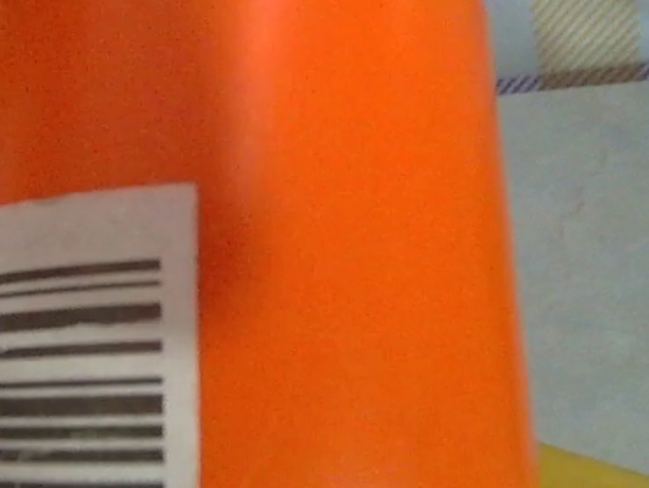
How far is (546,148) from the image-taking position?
0.579 meters

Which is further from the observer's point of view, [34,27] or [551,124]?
[551,124]

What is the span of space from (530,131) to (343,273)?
590 mm

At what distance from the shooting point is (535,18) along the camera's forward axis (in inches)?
26.72

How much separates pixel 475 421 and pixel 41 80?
0.042m

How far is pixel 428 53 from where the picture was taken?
0.057m

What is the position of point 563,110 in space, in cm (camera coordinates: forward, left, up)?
(61.7, -20.2, 11.5)

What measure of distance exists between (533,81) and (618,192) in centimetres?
24.5

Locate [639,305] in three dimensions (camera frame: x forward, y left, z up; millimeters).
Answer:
(422, -176, -34)

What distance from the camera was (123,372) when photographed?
0.046m

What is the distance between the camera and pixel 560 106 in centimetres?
62.4

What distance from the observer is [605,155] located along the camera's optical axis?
54.8cm

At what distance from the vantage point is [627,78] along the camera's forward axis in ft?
2.254

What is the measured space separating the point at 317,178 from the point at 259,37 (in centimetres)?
1.1

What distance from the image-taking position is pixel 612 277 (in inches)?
17.52

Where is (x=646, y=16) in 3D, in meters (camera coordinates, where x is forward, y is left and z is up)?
(0.647, -0.285, 0.204)

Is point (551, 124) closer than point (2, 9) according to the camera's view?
No

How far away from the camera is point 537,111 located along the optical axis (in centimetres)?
62.9

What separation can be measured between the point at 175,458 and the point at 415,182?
0.026m
